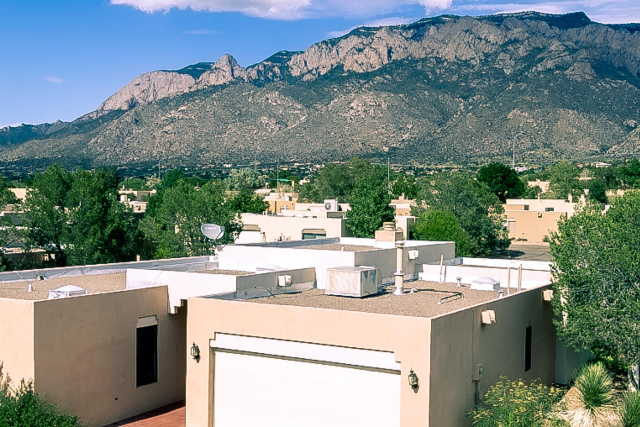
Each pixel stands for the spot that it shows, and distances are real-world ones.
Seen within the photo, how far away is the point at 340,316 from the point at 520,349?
18.1ft

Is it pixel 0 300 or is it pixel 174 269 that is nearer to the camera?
pixel 0 300

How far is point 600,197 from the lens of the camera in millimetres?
74607

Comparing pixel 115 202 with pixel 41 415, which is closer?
pixel 41 415

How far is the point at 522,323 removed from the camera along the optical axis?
16.5 m

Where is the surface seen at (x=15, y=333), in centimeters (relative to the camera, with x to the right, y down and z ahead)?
(-599, 235, 1383)

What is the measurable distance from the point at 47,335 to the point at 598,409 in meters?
11.7

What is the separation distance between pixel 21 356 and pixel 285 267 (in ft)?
26.5

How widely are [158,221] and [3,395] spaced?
27.3m

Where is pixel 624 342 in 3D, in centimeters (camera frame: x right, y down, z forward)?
(656, 277, 1513)

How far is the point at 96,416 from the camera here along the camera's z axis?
15121mm

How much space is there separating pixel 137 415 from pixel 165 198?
2802 centimetres

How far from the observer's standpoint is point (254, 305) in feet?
46.4

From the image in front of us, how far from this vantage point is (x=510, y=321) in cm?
1576

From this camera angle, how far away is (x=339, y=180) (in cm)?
7722

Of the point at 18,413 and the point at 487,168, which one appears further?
the point at 487,168

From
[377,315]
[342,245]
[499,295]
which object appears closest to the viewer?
[377,315]

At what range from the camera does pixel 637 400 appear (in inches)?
581

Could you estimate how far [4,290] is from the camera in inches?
673

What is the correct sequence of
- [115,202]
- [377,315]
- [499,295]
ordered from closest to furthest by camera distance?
[377,315], [499,295], [115,202]

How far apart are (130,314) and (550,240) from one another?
10657 mm

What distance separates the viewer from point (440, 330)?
1258 centimetres

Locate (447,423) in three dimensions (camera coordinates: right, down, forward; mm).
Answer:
(2364, 3881, 13099)
